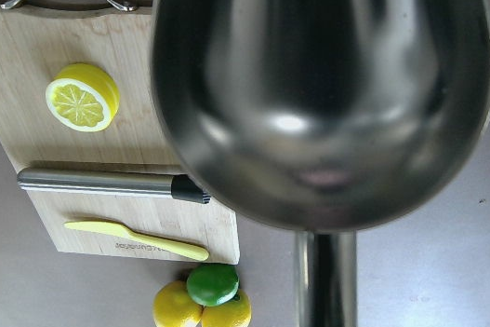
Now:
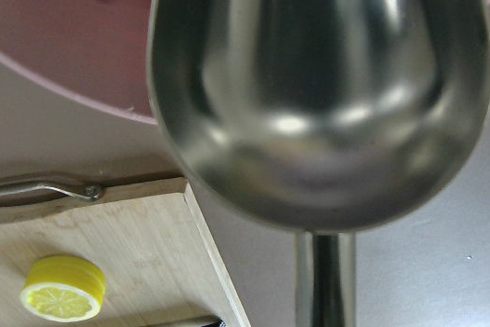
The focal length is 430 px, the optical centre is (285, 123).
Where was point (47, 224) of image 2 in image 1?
[84, 27]
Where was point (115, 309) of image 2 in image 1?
[120, 138]
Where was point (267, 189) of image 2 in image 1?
moved
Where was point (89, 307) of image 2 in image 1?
[102, 117]
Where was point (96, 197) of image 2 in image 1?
[130, 9]
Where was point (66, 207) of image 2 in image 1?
[104, 13]
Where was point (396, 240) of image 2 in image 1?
hidden
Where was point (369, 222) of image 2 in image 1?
on the gripper
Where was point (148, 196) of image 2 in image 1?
hidden
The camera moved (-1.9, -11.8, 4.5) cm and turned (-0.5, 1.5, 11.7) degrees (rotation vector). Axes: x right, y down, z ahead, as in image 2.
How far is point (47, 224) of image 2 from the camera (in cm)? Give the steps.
Match in image 1: (84, 27)
Lens distortion: small
Corrected for the turn = (84, 27) rotated by (0.5, -1.5, -11.7) degrees = (54, 66)
Parallax in y = 66 − 224 = -158 px
Pixels from centre = 66 − 123 = -57 px
Depth = (focal length × move down − pixels from centre × move ahead) ÷ parallax = (430 × (-11.8) − (-57) × 4.5) ÷ (-158) = (-5074 − (-256.5)) ÷ (-158) = -4817.5 ÷ (-158) = 30.5 cm
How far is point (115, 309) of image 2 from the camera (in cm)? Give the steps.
Match in image 1: (120, 138)
Lens distortion: small
Corrected for the turn = (120, 138) rotated by (0.5, -1.5, -11.7) degrees = (113, 169)
Parallax in y = 169 − 309 = -140 px
Pixels from centre = 169 − 123 = 46 px
Depth = (focal length × move down − pixels from centre × move ahead) ÷ parallax = (430 × (-11.8) − 46 × 4.5) ÷ (-140) = (-5074 − 207) ÷ (-140) = -5281 ÷ (-140) = 37.7 cm
